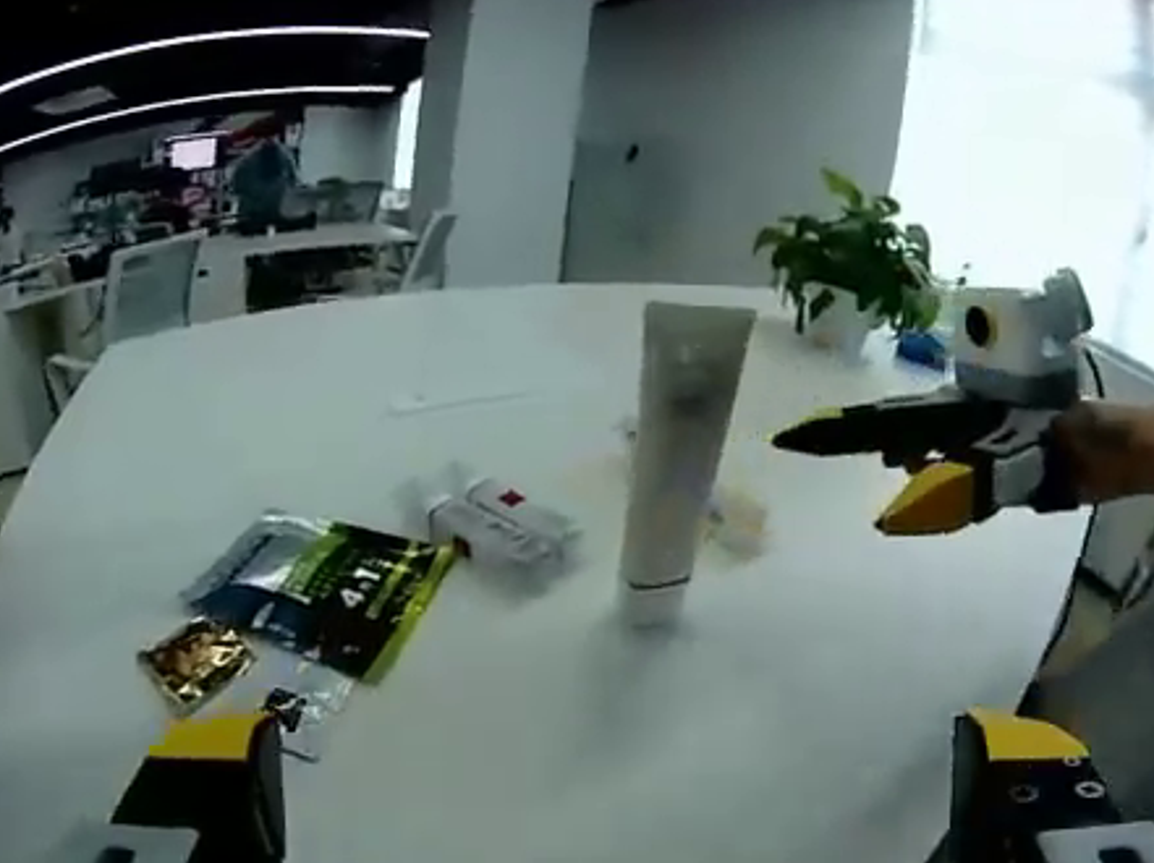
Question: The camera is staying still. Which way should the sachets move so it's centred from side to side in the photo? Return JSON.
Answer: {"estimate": "right"}

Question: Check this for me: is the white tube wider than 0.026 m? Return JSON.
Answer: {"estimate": true}

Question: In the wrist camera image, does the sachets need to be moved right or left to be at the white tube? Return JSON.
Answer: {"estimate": "right"}

